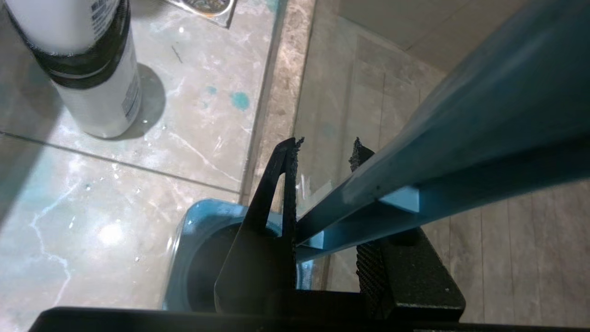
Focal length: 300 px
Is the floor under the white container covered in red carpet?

No, it's shiny, light-coloured tile.

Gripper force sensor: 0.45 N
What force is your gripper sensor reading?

0.45 N

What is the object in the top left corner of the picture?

A white bottle or canister.

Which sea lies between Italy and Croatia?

The Adriatic Sea lies between Italy and Croatia.

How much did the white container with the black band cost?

I can't tell from the photo.

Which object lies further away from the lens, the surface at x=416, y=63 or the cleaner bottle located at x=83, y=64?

Measured from the camera, the farther of the surface at x=416, y=63 and the cleaner bottle located at x=83, y=64 is the surface at x=416, y=63.

